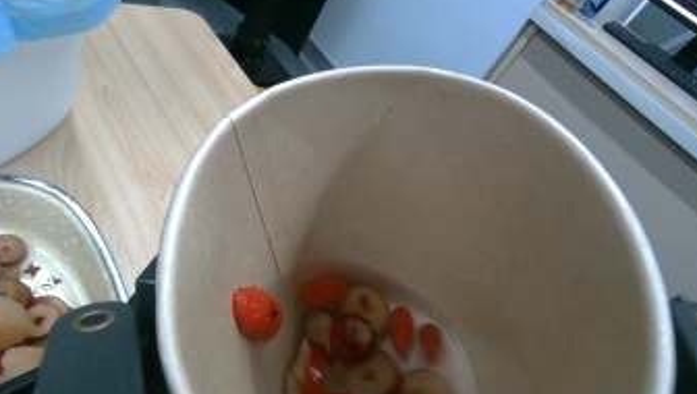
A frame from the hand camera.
Quick one: depth of the surface at <679, 283>? Answer in a sentence.
=> The camera sees the surface at <679, 283> at a depth of 116.5 cm.
So how far away from us is the surface at <586, 131> in this picture? Answer in a sentence.
=> The picture puts the surface at <586, 131> at a depth of 126.3 cm.
How far is the surface at <440, 142> away from the surface at <586, 131>? Answer in a sentence.
=> The surface at <440, 142> and the surface at <586, 131> are 133.5 cm apart.
